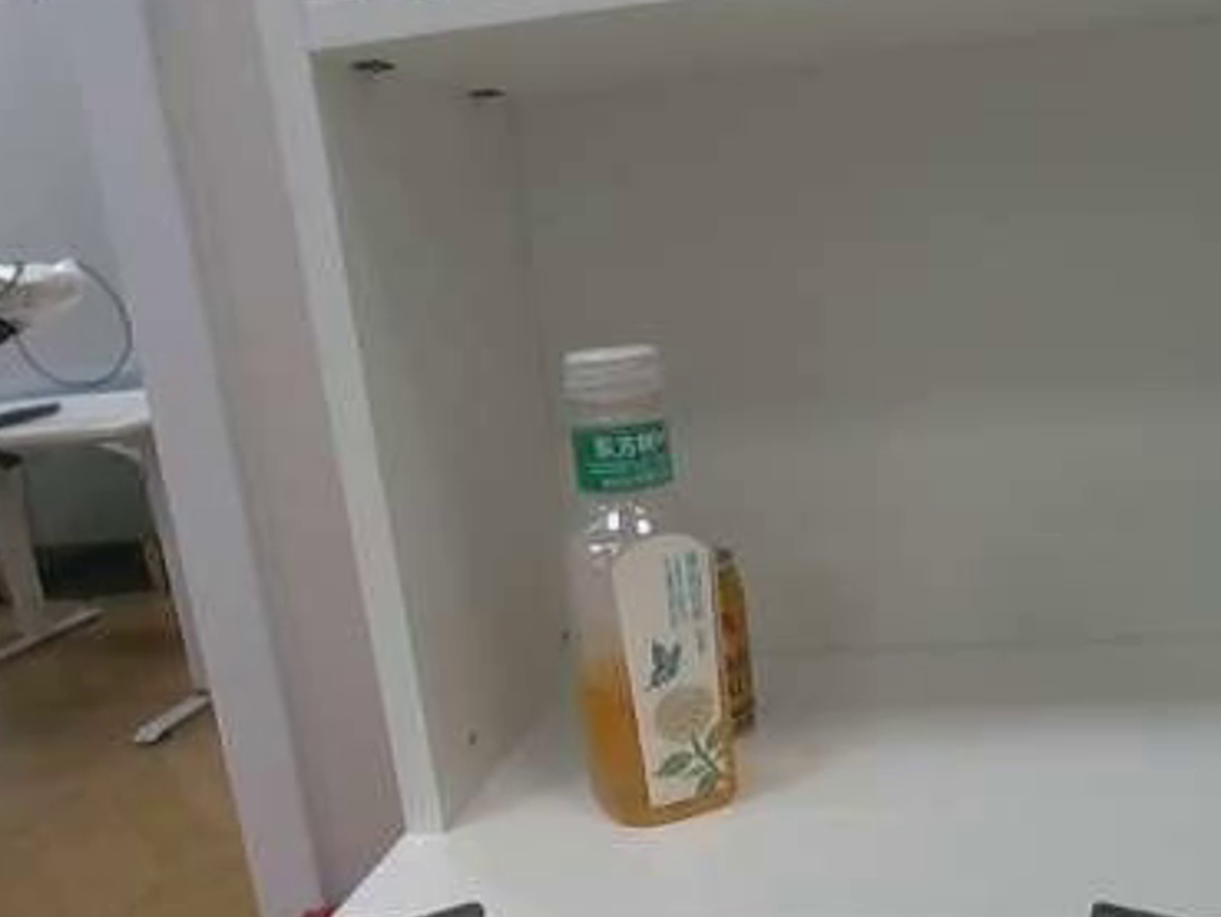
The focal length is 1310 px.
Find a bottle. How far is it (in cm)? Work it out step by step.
Pixel: (640, 577)
Opposite edges: (615, 347), (666, 821)
Apparent size = √((666 − 615)² + (821 − 347)²) = 477 px
True size ≈ 20.4 cm
Distance = focal length × true size / apparent size = 1310 × 20.4 / 477 = 56.0 cm
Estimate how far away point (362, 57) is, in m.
0.513
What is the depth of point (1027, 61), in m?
0.666
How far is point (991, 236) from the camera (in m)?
0.695
